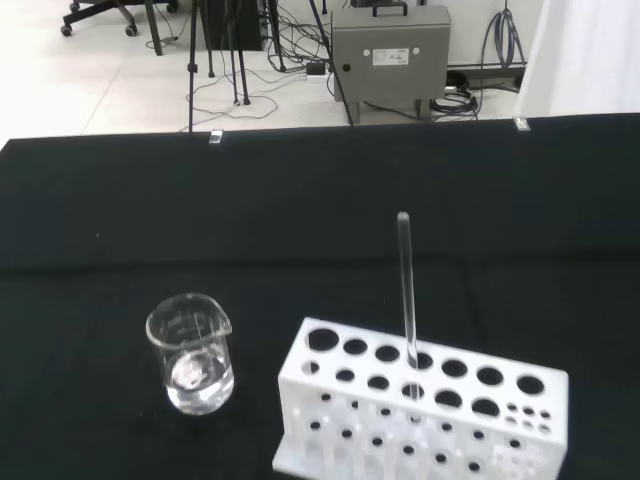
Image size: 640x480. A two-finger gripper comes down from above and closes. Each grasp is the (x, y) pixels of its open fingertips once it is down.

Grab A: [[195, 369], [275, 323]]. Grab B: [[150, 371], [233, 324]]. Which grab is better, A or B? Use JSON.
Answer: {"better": "B", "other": "finger_hits_object"}

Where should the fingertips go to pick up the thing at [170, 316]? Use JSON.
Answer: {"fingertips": [[141, 355], [238, 326]]}

